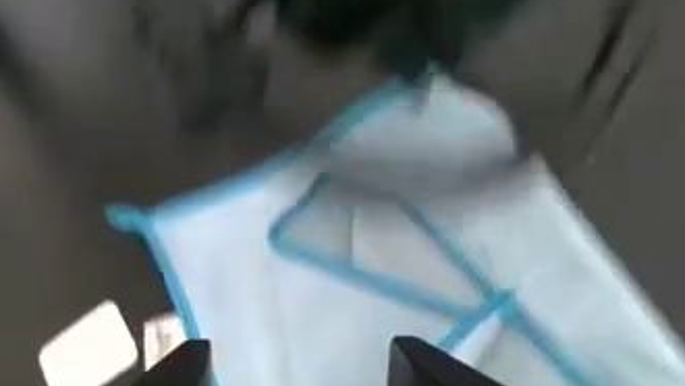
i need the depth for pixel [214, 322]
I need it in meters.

Roughly 0.305 metres

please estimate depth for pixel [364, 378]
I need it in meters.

Roughly 0.279 metres

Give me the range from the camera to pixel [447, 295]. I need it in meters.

Roughly 0.288 metres

